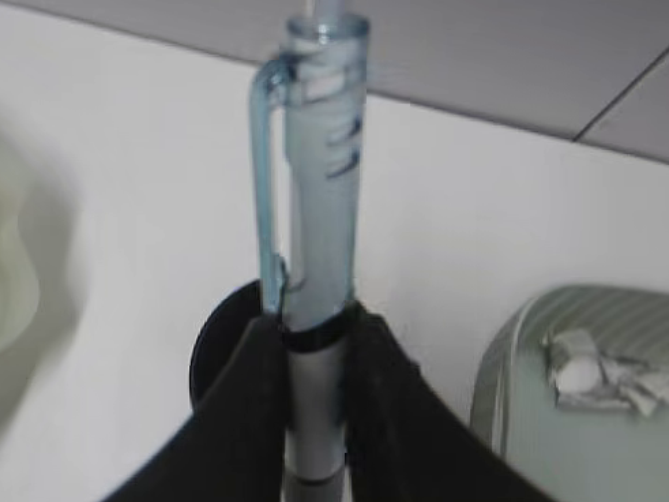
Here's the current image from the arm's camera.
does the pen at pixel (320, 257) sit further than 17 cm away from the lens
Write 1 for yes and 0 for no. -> 0
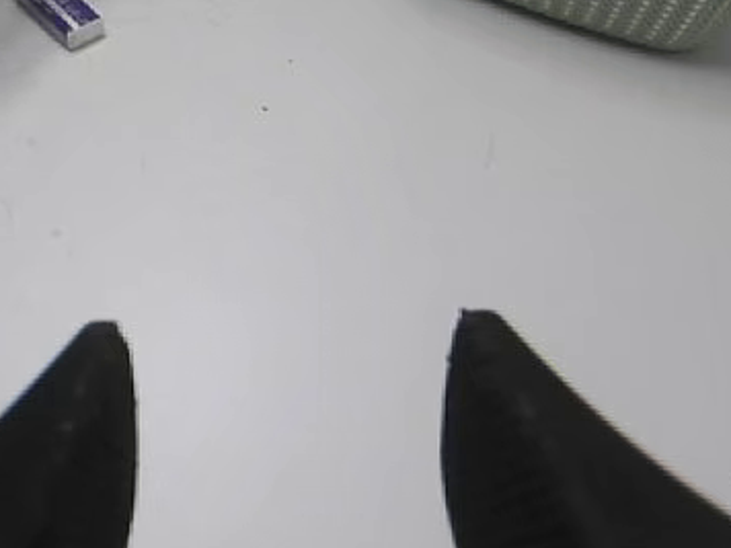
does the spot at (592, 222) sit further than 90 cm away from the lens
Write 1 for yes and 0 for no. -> 0
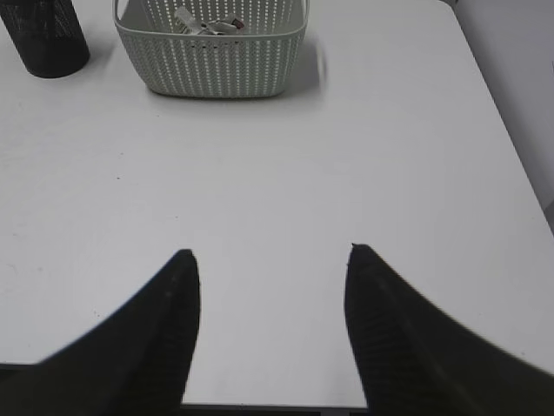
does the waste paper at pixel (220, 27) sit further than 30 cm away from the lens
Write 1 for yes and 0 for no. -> 1
